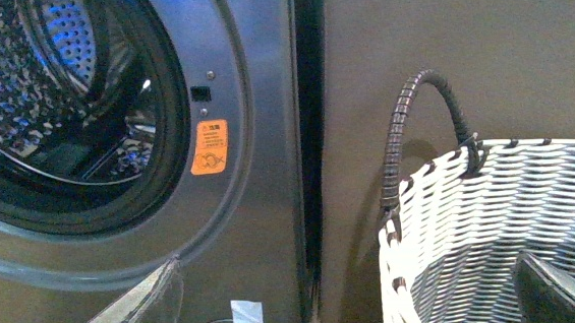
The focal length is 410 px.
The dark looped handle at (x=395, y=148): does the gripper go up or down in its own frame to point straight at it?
For pointing at the dark looped handle at (x=395, y=148), the required vertical shift in the gripper's own frame is down.
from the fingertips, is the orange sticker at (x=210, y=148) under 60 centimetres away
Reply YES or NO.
YES
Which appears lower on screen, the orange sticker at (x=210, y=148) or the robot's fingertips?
In the image, the robot's fingertips appear lower than the orange sticker at (x=210, y=148).
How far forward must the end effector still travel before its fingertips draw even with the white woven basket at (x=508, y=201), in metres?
The remaining forward travel before the fingers are even with the white woven basket at (x=508, y=201) is 0.260 metres.
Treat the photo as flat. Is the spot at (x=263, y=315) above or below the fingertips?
The spot at (x=263, y=315) appears below the fingertips in the photo.
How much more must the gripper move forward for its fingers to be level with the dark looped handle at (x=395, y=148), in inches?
The axial distance from the jaws to the dark looped handle at (x=395, y=148) is 6.6 inches.
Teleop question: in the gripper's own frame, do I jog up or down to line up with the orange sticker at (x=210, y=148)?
To aim directly at the orange sticker at (x=210, y=148), the end effector must shift, in its own frame, down.
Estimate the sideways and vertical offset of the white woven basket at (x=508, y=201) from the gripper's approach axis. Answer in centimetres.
The alignment correction needed for the white woven basket at (x=508, y=201) in the end effector's frame is 19.4 centimetres right and 15.6 centimetres down.
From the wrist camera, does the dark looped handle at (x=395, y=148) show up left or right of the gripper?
For alignment with the dark looped handle at (x=395, y=148), the direction of travel is right.
